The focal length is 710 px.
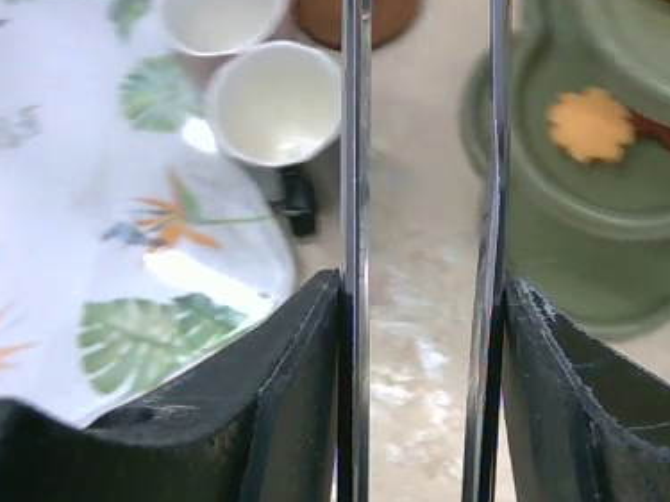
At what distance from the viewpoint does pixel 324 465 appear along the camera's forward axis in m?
0.115

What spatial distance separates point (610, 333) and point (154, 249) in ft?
1.049

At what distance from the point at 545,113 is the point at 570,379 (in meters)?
0.310

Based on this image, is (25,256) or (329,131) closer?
(329,131)

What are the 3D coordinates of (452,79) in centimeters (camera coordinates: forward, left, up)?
(53.5, -9.2, 13.4)

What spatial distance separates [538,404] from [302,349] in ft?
0.110

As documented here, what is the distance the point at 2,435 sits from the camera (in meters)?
0.038

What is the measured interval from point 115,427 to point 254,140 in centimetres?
37.4

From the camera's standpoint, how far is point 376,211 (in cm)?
51.1

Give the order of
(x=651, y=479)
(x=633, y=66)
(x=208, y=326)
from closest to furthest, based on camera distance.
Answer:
(x=651, y=479) < (x=633, y=66) < (x=208, y=326)

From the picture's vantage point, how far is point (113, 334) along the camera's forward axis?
19.80 inches

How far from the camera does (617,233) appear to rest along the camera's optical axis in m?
0.346

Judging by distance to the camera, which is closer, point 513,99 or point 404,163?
point 513,99

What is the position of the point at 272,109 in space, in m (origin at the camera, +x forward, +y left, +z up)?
(0.451, 0.039, 0.090)

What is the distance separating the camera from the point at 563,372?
0.289 feet

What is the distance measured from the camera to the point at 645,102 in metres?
0.249

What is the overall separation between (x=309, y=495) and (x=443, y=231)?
0.409m

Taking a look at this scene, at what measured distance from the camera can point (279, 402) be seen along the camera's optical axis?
0.084 meters

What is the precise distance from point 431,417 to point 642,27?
0.292 meters

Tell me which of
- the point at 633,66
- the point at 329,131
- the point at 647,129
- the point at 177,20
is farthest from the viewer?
the point at 177,20

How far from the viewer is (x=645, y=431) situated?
0.066 metres

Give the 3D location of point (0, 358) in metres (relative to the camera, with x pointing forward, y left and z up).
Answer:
(0.508, 0.222, -0.071)

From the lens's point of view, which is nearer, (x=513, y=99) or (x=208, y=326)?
(x=513, y=99)
